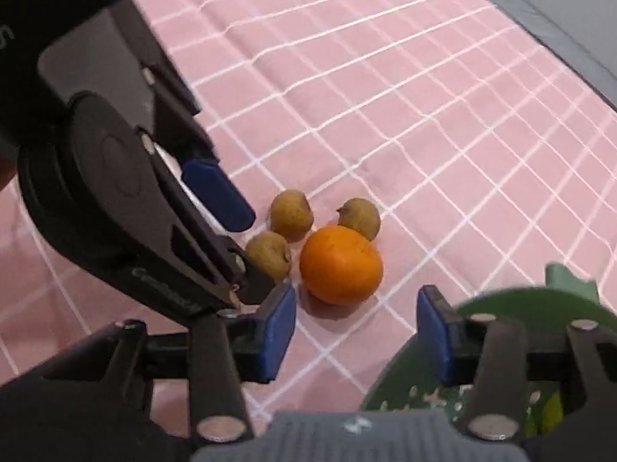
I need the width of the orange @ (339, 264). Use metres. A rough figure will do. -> 0.04 metres
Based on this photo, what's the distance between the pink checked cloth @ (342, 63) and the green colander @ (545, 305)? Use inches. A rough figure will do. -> 10 inches
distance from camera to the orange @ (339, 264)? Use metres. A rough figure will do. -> 0.23 metres
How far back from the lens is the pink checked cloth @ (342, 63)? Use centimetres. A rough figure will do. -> 37 centimetres
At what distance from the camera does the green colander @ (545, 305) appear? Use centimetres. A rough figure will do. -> 20 centimetres
